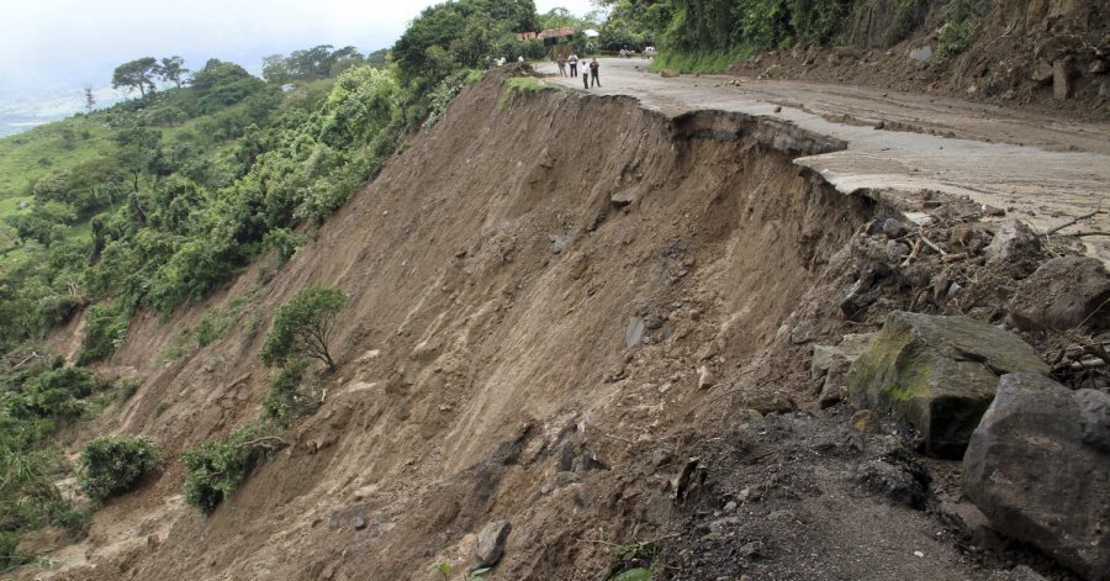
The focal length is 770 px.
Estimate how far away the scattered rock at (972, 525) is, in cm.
397.5
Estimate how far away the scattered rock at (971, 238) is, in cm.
598.4
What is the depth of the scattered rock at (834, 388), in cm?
548.8
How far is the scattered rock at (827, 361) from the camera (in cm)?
582.8
